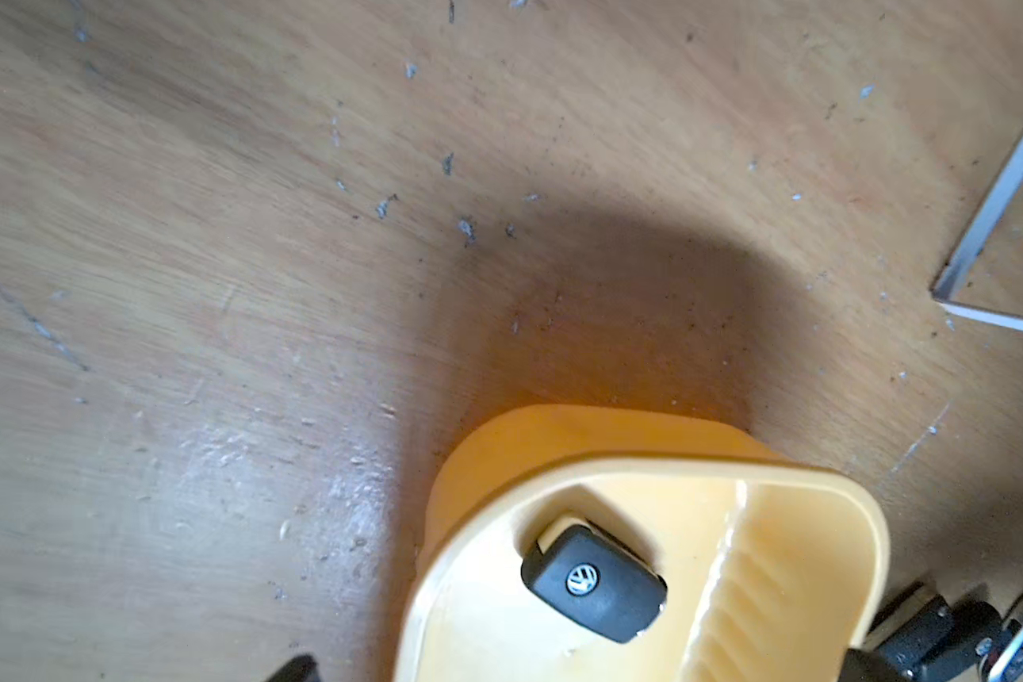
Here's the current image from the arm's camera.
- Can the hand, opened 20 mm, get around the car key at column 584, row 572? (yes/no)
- no
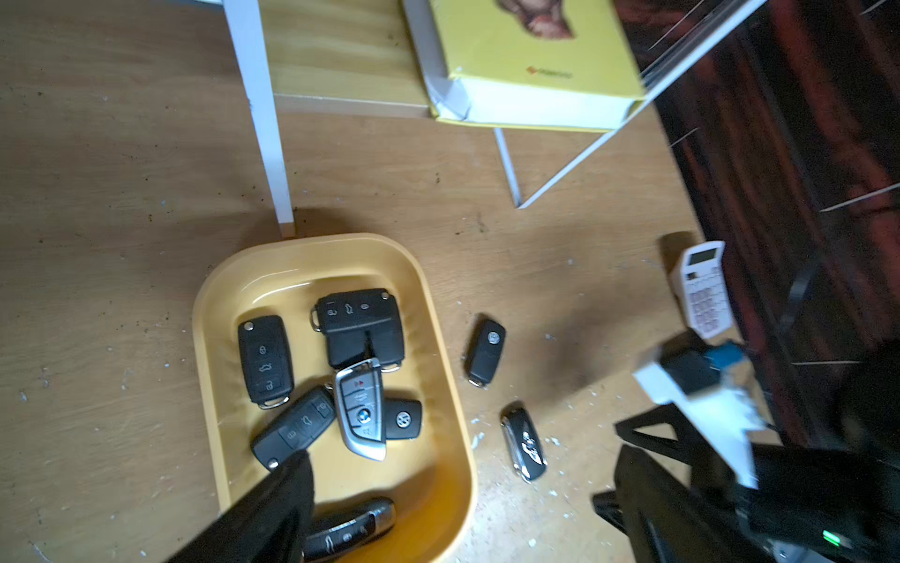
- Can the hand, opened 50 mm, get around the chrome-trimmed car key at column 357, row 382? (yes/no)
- yes
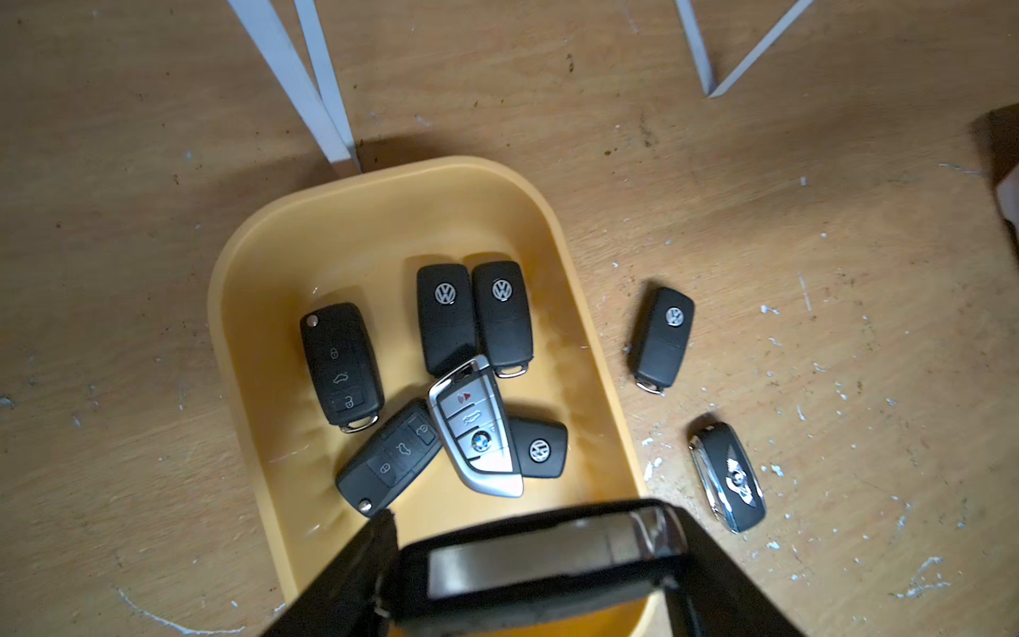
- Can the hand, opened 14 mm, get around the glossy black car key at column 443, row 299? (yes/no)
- no
